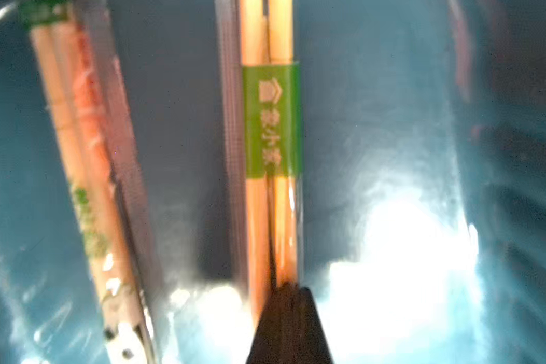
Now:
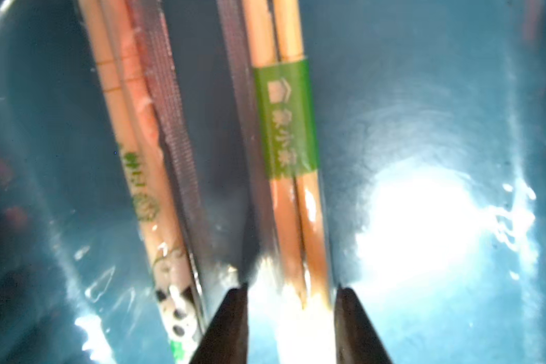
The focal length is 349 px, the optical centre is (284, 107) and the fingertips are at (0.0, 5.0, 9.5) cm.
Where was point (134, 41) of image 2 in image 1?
[87, 81]
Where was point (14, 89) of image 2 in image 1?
out of view
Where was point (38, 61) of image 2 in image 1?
out of view
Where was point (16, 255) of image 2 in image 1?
out of view
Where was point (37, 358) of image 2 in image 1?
out of view
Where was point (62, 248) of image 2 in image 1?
[10, 286]
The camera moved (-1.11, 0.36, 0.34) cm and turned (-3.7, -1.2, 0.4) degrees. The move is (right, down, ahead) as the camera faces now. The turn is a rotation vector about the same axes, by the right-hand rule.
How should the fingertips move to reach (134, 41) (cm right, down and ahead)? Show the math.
In image 1: (87, 81)
Lens distortion: small
Corrected for the turn = (87, 81) rotated by (3.7, 1.2, -0.4) degrees = (95, 60)
Disparity in x = 95 - 134 = -39 px
Pixels from centre = 95 - 284 = -189 px
Depth = (focal length * move right - pixels from centre * move ahead) / disparity = (349 * (-1.11) - (-189) * 0.34) / (-39) = (-387.39 - (-64.26)) / (-39) = -323.13 / (-39) = 8.3 cm
Right of the camera = (x - centre x) * depth / focal length = (134 - 284) * 8.3 / 349 = -3.6 cm
Down from the camera = (y - centre y) * depth / focal length = (41 - 107) * 8.3 / 349 = -1.6 cm
Offset = (right, down, depth) - fingertips = (-3.6, -1.6, 8.3) - (0.0, 5.0, 9.5) = (-3.6, -6.6, -1.2) cm
Would closing now pinch that exact spot? no
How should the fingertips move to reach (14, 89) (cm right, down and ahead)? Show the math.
In image 1: out of view, so can't triangulate
Estimated depth ≈ 8.6 cm
Right of the camera = (x - centre x) * depth / focal length = (14 - 284) * 8.6 / 349 = -6.7 cm
Down from the camera = (y - centre y) * depth / focal length = (89 - 107) * 8.6 / 349 = -0.4 cm
Offset = (right, down, depth) - fingertips = (-6.7, -0.4, 8.6) - (0.0, 5.0, 9.5) = (-6.7, -5.4, -0.9) cm
Would closing now pinch that exact spot? no
